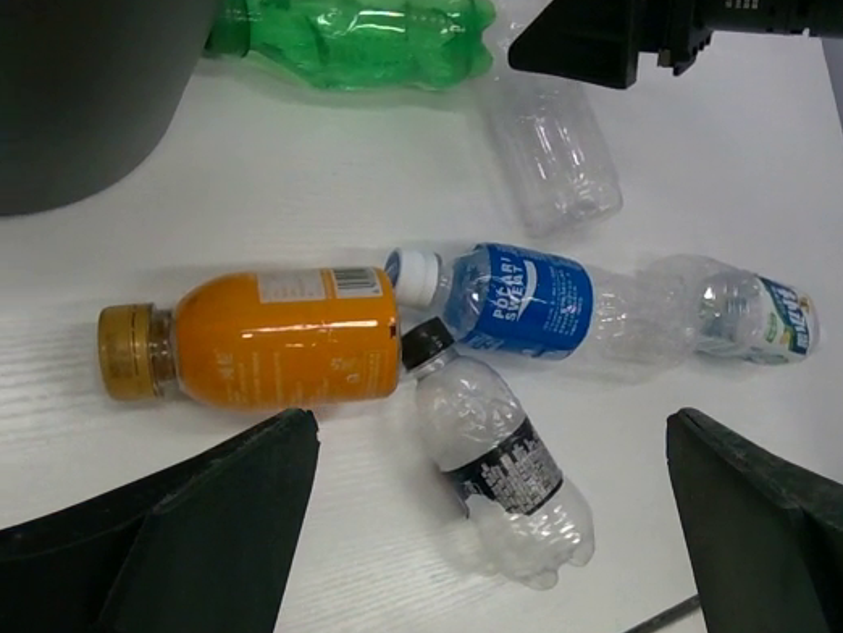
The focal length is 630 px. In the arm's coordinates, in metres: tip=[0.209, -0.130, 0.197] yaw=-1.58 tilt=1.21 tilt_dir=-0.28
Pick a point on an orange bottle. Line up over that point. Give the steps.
Orange bottle: pixel (291, 338)
Spot straight below the gripper: (271, 458)
Error right in the picture: about -0.011 m, ignoring height (the point only appears right of the landing spot because of the viewpoint)
Error up in the picture: about 0.045 m
Picture right, in the arm's axes = (cos(yaw), sin(yaw)) = (cos(-1.58), sin(-1.58)) = (-0.009, -1.000)
Picture up, in the arm's axes = (-sin(yaw), cos(yaw)) = (1.000, -0.009)
Move = error right * picture right + error up * picture up = -0.011 * (-0.009, -1.000) + 0.045 * (1.000, -0.009) = (0.045, 0.011) m
Target = tip + move = (0.209, -0.130) + (0.045, 0.011) = (0.254, -0.119) m
Distance to move = sqrt(0.045^2 + 0.011^2) = 0.046 m
Lined up before the move (within 0.02 m)? 0.046 >= 0.02, so no
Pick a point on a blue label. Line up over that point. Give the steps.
Blue label: pixel (538, 304)
Spot straight below the gripper: (271, 458)
Error right in the picture: about 0.119 m
Error up in the picture: about 0.083 m
Picture right, in the arm's axes = (cos(yaw), sin(yaw)) = (cos(-1.58), sin(-1.58)) = (-0.009, -1.000)
Picture up, in the arm's axes = (-sin(yaw), cos(yaw)) = (1.000, -0.009)
Move = error right * picture right + error up * picture up = 0.119 * (-0.009, -1.000) + 0.083 * (1.000, -0.009) = (0.082, -0.120) m
Target = tip + move = (0.209, -0.130) + (0.082, -0.120) = (0.291, -0.250) m
Distance to move = sqrt(0.082^2 + (-0.120)^2) = 0.145 m
Lined up before the move (within 0.02 m)? 0.145 >= 0.02, so no
